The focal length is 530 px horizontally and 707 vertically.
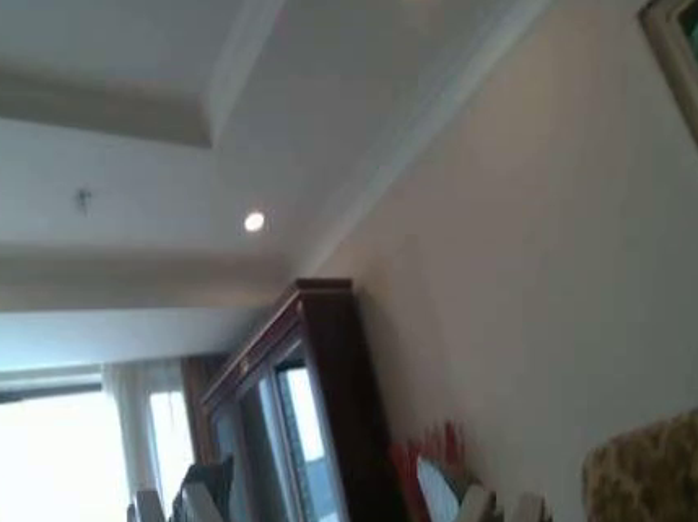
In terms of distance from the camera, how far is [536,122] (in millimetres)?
2419

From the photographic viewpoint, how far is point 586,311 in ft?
7.272

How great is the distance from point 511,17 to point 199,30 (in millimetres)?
1392

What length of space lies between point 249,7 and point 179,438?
288.2 centimetres

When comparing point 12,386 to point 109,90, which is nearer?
point 109,90

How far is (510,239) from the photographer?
8.196ft

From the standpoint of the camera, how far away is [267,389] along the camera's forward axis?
337.0 cm

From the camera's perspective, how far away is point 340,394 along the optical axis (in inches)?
116.48

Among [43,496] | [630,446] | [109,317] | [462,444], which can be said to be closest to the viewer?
[630,446]

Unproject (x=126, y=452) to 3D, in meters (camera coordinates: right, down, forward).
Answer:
(-1.740, 1.120, 3.903)

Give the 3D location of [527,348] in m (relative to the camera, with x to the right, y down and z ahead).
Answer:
(0.778, 0.294, 2.412)

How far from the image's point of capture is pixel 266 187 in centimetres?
310.4

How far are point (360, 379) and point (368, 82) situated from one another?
1.246 m

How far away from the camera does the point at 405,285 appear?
9.863ft

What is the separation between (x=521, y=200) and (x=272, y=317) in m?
1.568

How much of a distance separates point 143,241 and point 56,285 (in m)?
0.536

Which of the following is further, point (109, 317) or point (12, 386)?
point (12, 386)

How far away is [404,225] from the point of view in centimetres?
303.1

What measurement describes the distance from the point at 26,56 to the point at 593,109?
227.4cm

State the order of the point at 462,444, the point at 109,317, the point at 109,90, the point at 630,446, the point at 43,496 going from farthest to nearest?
the point at 43,496 > the point at 109,317 > the point at 462,444 > the point at 109,90 > the point at 630,446

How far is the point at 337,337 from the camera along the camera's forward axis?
3.108 meters

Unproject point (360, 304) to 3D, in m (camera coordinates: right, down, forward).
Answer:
(0.059, 0.207, 3.307)

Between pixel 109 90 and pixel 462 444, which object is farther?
pixel 462 444
